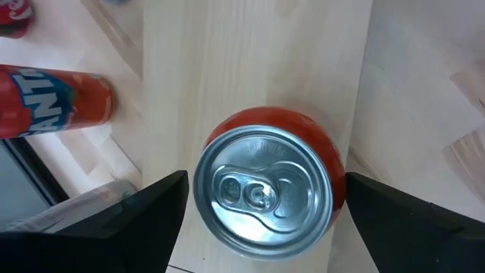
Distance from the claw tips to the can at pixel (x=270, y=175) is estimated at 2 centimeters.
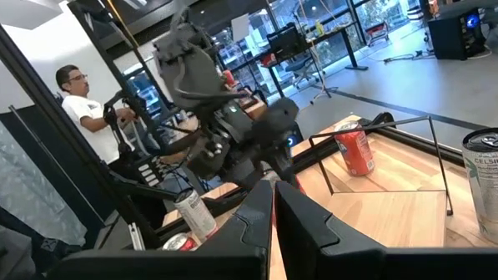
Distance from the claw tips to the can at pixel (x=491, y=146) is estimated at 33 centimeters.
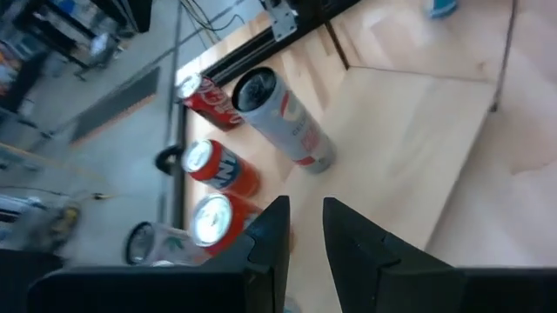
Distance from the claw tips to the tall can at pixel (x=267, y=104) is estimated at 17 centimeters.
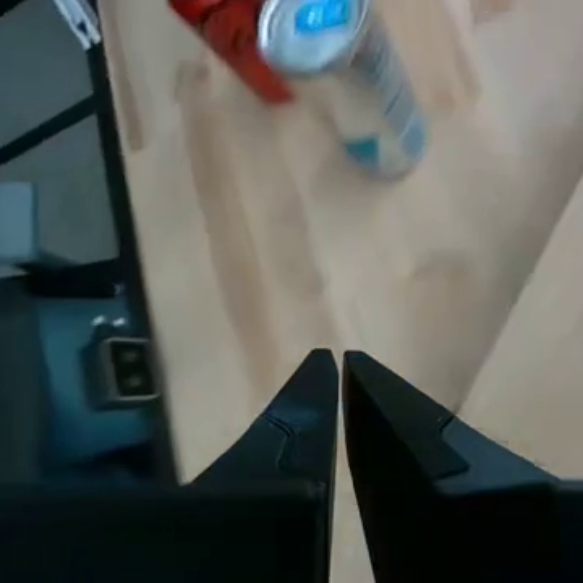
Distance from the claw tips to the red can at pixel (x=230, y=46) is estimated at 27 centimeters.
